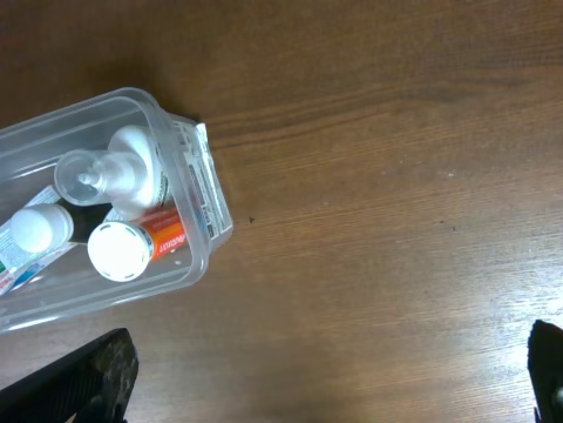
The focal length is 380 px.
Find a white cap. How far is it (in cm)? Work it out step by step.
Pixel: (42, 221)
Opposite edges: (38, 204), (45, 251)
Size in pixels = sqrt((45 - 38)**2 + (251 - 204)**2) = 48 px
Physical size ~ 3.0 cm
Distance = focal length * physical size / size in pixels = 380 * 3.0 / 48 = 23.8 cm
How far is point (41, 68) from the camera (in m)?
0.345
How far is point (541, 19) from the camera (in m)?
0.293
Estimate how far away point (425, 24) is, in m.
0.303
